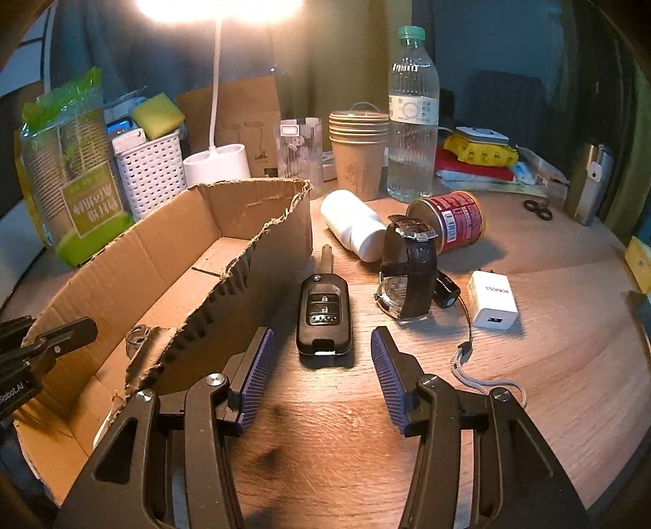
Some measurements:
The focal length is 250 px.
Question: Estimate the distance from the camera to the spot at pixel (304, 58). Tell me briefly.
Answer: Depth: 333 mm.

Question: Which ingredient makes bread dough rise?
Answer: Yeast

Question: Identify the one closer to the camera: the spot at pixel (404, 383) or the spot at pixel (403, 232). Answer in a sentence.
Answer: It looks like the spot at pixel (404, 383) is nearer.

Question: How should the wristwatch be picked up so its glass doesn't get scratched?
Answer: Gently, by the strap

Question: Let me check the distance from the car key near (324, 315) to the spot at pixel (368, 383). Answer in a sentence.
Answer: It comes to 52 mm.

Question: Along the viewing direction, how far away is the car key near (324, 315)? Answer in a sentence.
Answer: Its depth is about 160 mm.

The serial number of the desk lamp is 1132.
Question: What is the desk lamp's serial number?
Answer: 1132

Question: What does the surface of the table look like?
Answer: It has a light brown wood grain.

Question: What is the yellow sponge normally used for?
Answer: Washing and scrubbing

